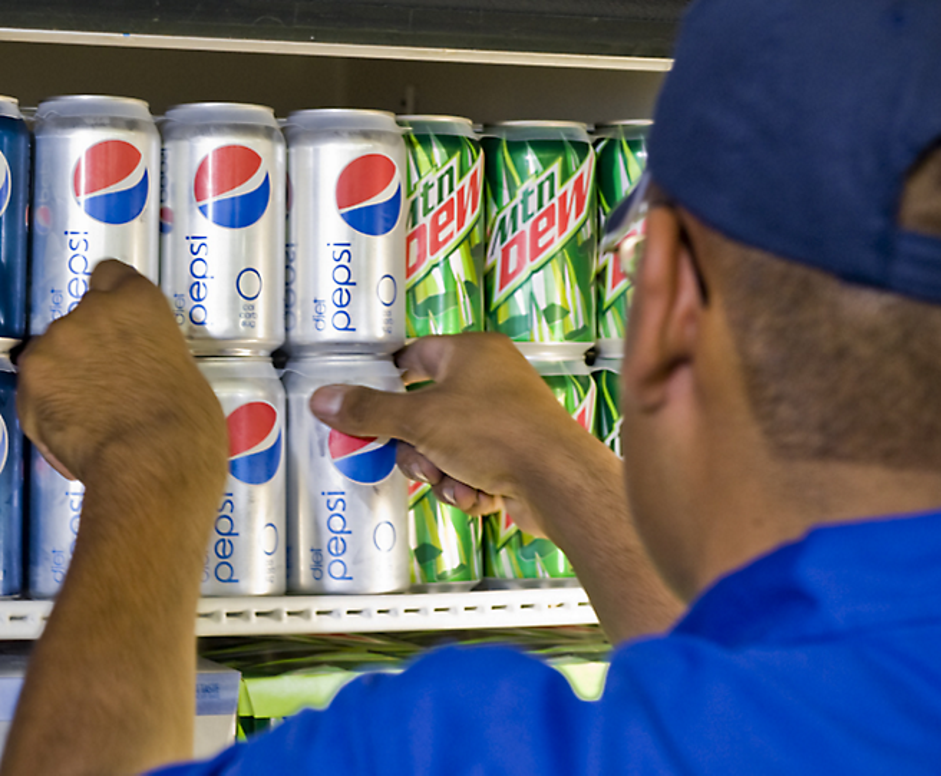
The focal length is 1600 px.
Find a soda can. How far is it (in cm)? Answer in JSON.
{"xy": [344, 231], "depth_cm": 81.3}
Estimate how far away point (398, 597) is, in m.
0.821
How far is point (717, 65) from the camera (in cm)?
52.1
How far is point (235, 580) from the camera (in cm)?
80.0
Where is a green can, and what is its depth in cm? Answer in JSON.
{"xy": [501, 528], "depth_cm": 87.5}
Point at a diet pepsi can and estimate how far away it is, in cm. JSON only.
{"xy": [224, 227], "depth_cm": 80.2}
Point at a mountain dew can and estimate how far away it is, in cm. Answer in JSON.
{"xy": [541, 231], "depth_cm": 86.0}
